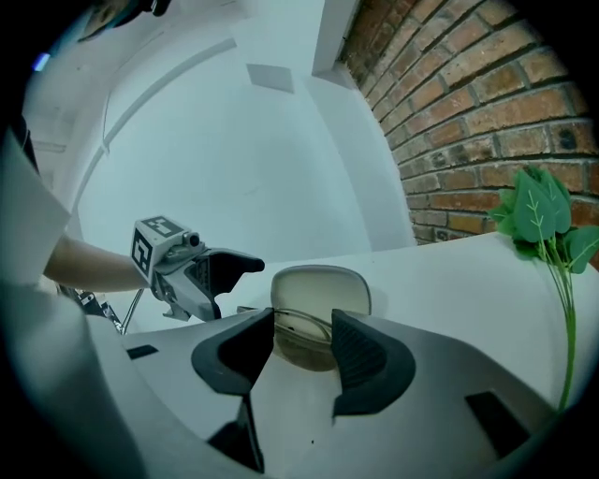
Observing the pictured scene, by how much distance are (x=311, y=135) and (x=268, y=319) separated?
689 mm

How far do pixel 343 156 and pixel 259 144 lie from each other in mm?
372

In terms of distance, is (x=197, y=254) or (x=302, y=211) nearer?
(x=197, y=254)

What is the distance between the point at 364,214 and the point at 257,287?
0.443 meters

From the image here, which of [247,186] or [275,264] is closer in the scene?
[275,264]

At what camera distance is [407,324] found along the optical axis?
11.8 cm

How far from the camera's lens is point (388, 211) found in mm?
489

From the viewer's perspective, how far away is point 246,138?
21.28 inches

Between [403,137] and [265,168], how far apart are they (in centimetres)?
54.1

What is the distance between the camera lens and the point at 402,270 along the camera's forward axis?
20.0cm

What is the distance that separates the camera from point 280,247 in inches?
25.08

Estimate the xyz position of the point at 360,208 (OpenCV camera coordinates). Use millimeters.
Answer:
(223, -113, 492)

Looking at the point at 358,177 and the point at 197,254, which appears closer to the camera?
the point at 197,254

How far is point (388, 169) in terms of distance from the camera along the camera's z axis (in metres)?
0.452

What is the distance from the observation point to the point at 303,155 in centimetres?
56.2

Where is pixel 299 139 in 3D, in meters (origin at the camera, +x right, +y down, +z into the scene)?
(-0.006, -0.435, 0.548)

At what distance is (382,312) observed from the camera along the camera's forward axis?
15.0 centimetres
